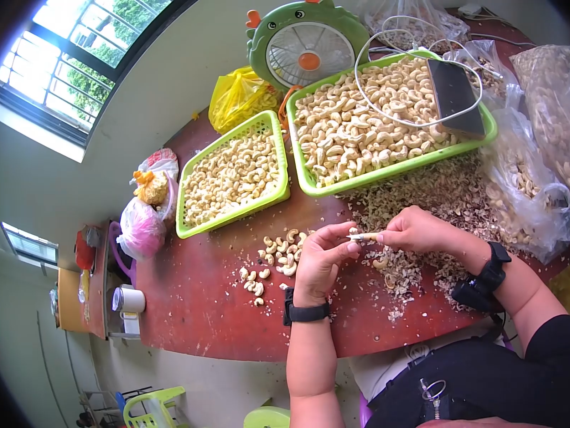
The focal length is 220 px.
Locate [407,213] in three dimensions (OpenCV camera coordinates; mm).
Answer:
(162, -2, 259)

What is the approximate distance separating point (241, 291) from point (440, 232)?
15.84 inches

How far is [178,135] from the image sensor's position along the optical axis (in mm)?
897

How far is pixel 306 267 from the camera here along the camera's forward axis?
305 mm

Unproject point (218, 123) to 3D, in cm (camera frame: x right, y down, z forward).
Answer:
(-19.5, -26.3, 57.8)

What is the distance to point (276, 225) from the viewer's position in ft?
1.510

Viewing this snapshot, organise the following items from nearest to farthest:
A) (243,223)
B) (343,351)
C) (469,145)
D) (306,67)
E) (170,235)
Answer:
(469,145)
(343,351)
(306,67)
(243,223)
(170,235)

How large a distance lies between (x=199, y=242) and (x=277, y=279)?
0.282m

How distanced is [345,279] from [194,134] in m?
0.807

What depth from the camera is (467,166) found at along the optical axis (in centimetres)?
25.9

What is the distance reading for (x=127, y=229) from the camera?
559mm

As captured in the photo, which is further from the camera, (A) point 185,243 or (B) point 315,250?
(A) point 185,243

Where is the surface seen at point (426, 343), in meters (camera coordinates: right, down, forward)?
(0.258, 0.238, 0.287)

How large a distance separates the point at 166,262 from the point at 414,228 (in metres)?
0.721

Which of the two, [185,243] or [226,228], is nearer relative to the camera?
[226,228]

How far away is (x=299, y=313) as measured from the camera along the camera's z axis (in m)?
0.300

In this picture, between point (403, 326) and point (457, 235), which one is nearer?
point (457, 235)

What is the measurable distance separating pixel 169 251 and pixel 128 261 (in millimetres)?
1147

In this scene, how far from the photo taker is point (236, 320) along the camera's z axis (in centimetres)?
44.5

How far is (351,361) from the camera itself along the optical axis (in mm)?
409

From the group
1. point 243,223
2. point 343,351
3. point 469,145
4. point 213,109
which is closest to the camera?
point 469,145

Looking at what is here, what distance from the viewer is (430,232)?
23.1cm

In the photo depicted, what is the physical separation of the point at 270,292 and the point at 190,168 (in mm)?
412
